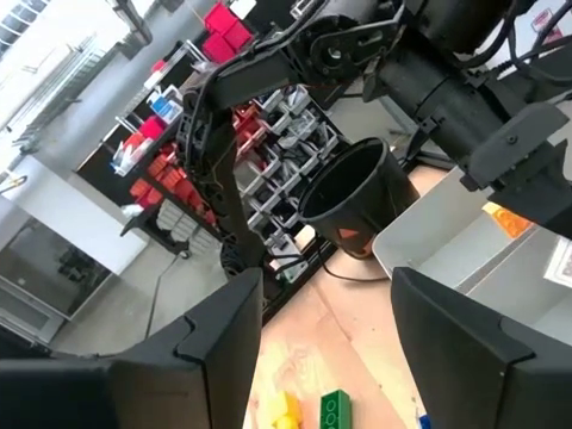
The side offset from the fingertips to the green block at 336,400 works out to 46 millimeters right.
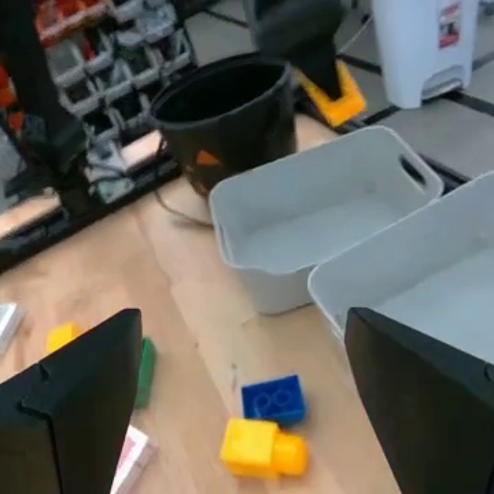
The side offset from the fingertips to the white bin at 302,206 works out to 106 millimeters right.
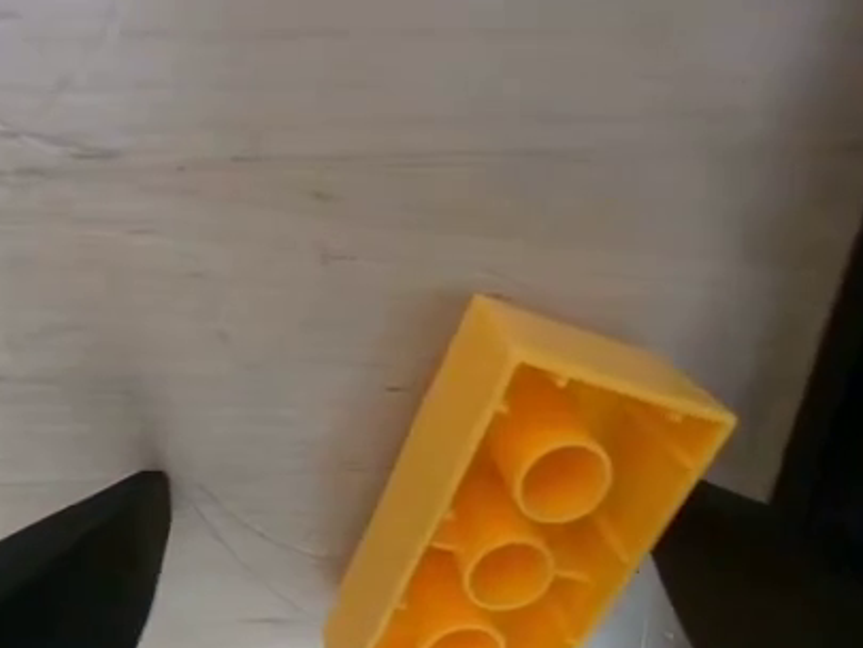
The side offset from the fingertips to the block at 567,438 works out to 17 millimeters right.
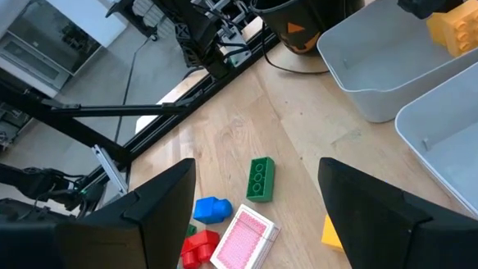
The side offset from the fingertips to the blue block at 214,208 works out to 36 millimeters left.
